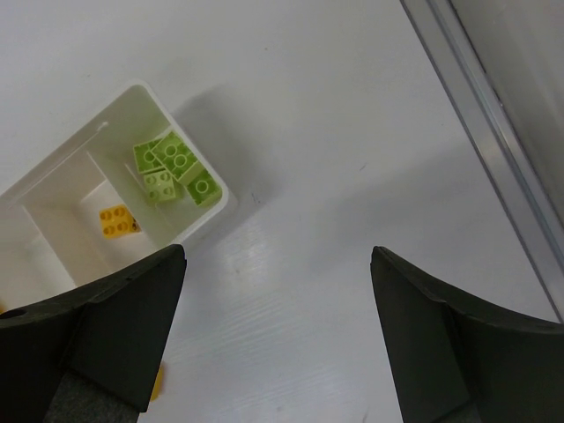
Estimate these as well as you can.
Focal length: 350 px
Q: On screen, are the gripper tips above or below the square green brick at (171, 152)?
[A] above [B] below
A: [B]
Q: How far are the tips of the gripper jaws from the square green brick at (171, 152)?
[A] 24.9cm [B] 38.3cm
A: [A]
